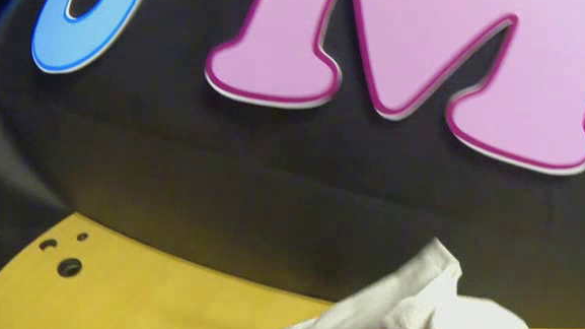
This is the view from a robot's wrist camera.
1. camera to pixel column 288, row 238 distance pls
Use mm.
about 353 mm
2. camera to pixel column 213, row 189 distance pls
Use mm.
about 347 mm
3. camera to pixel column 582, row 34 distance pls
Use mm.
about 160 mm
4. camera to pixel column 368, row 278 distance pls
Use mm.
about 348 mm
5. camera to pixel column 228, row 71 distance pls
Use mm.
about 275 mm
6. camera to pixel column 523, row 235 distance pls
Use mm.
about 253 mm
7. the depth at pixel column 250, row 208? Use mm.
about 345 mm
